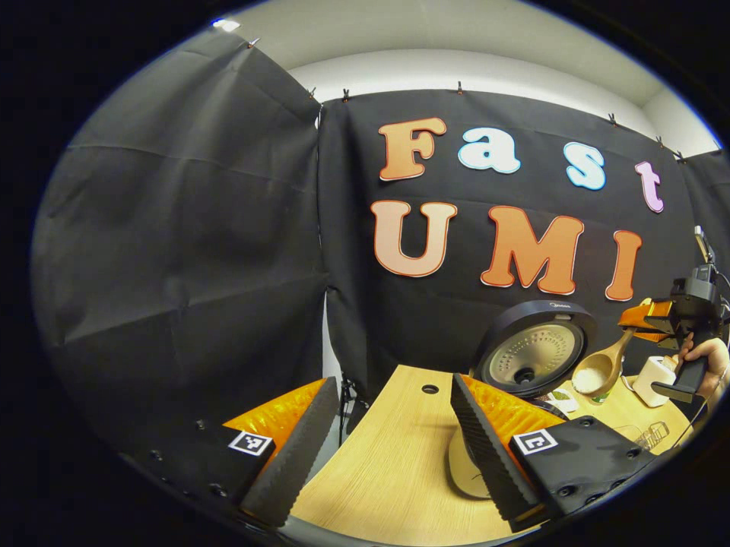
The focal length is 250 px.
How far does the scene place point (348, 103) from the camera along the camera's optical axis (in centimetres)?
93.7

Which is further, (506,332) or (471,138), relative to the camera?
(471,138)

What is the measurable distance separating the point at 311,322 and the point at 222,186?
0.676 m

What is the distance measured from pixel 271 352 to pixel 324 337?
1.173ft

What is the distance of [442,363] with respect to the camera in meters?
0.858

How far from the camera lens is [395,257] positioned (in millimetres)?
905

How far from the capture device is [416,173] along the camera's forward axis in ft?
2.782

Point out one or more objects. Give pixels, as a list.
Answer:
- wooden spoon [596, 373]

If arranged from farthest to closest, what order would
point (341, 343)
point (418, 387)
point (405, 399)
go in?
point (341, 343) > point (418, 387) > point (405, 399)

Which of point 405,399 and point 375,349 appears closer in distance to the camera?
point 405,399

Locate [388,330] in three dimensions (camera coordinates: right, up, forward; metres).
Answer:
(0.097, -0.271, 0.979)

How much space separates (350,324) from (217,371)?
2.087 feet

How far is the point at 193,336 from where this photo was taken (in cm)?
47.6

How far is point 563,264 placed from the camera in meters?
0.644

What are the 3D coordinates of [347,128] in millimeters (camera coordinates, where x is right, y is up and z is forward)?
(-105, 781, 957)

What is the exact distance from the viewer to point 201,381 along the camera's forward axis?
0.477 meters

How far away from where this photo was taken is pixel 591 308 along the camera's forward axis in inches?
23.43

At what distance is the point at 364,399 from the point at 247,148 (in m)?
1.361
